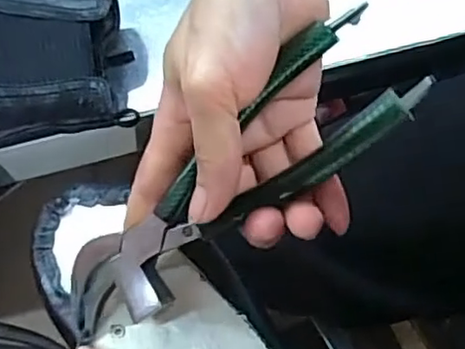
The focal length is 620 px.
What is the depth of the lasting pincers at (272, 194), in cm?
27.2
